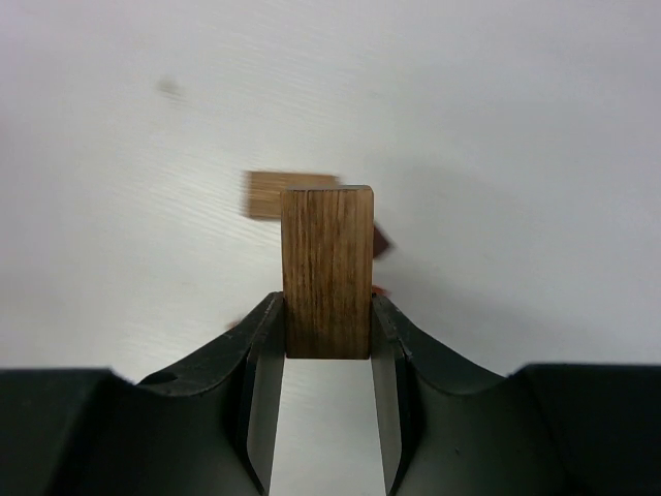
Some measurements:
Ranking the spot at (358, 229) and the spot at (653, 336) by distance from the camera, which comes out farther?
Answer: The spot at (653, 336).
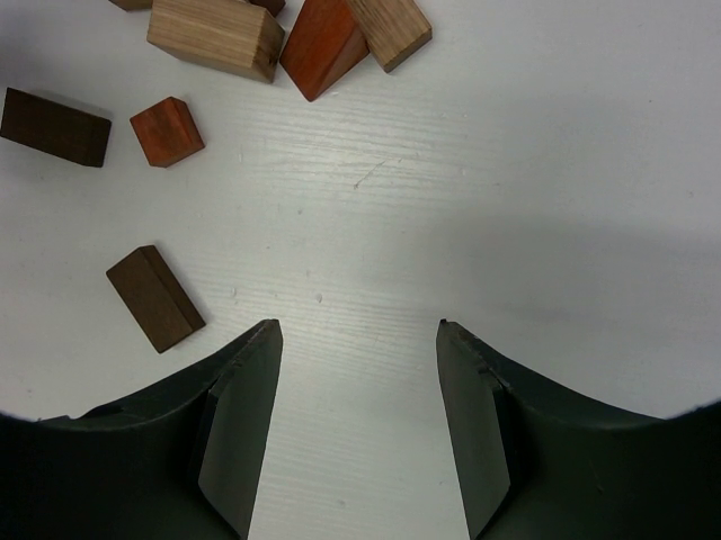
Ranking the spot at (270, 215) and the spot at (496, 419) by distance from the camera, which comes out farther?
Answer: The spot at (270, 215).
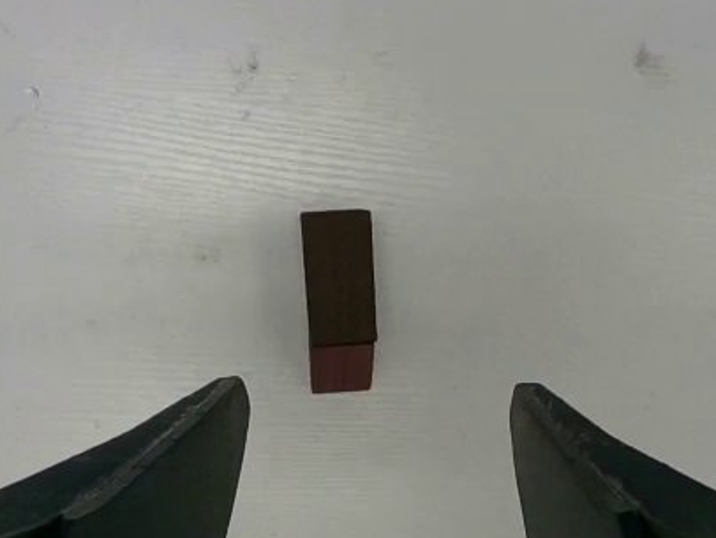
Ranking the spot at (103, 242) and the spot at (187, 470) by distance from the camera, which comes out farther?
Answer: The spot at (103, 242).
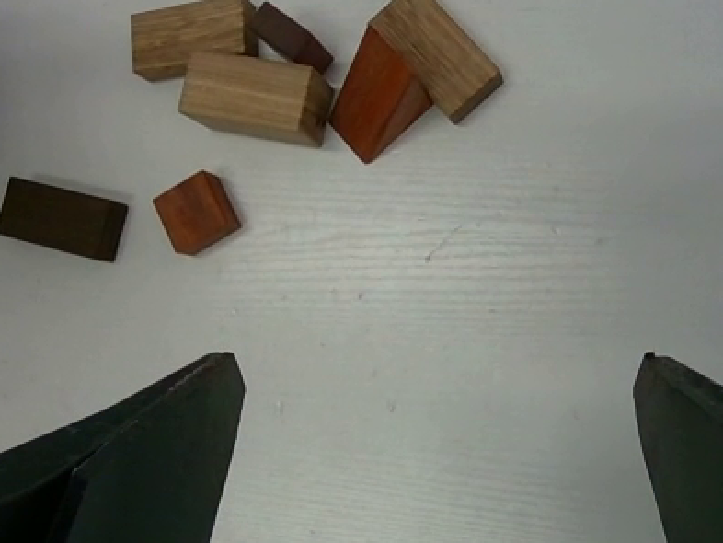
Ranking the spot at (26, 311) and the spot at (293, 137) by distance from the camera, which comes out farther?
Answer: The spot at (26, 311).
